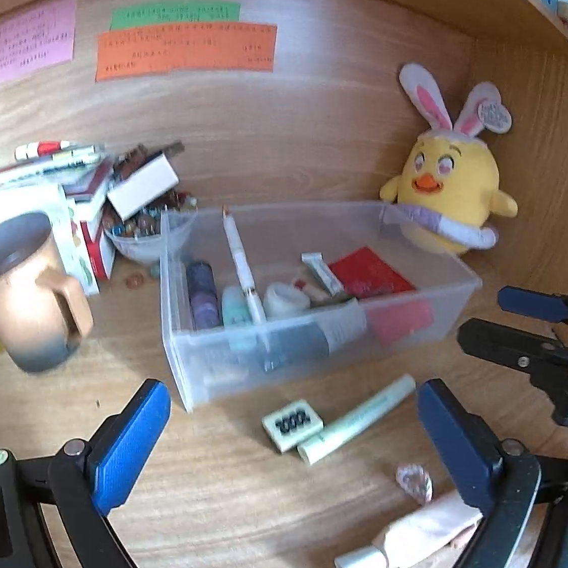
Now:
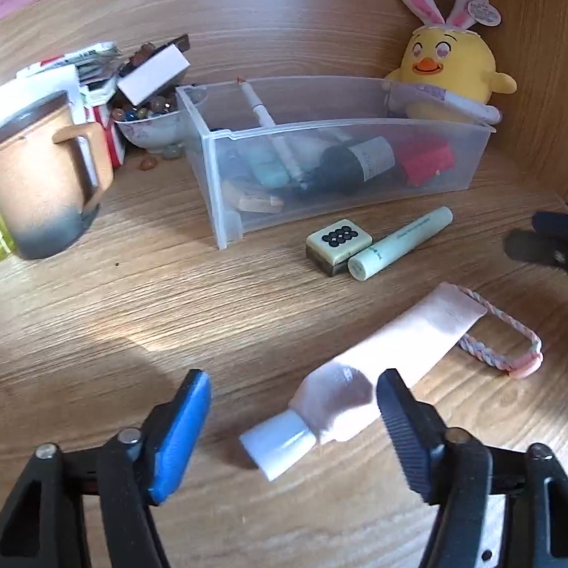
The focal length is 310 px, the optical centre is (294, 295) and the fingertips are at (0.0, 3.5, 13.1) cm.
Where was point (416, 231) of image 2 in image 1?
[371, 412]
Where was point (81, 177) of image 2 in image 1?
[65, 315]
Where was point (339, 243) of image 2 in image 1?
[290, 430]
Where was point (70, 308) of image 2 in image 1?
[57, 436]
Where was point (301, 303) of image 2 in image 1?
[250, 478]
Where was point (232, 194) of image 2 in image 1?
[197, 371]
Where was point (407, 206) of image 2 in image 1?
[373, 369]
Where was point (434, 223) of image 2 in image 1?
[391, 401]
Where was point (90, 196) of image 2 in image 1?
[74, 331]
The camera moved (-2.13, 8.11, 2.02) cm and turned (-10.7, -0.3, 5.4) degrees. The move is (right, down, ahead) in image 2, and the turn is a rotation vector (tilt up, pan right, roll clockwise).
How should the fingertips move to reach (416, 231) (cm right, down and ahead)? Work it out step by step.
In image 1: (371, 412)
Lens distortion: too large to triangulate
Depth ≈ 19.3 cm
Right of the camera ≈ 8.2 cm
Down from the camera ≈ -4.3 cm
Offset = (right, down, depth) - fingertips = (8.2, -4.3, 19.3) - (0.0, 3.5, 13.1) = (8.2, -7.8, 6.2) cm
Between the fingers? no
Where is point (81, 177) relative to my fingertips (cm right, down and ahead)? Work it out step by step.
In image 1: (65, 315)
Lens distortion: too large to triangulate
Depth ≈ 17.7 cm
Right of the camera ≈ -15.8 cm
Down from the camera ≈ -8.7 cm
Offset = (right, down, depth) - fingertips = (-15.8, -8.7, 17.7) - (0.0, 3.5, 13.1) = (-15.8, -12.2, 4.6) cm
Between the fingers? no
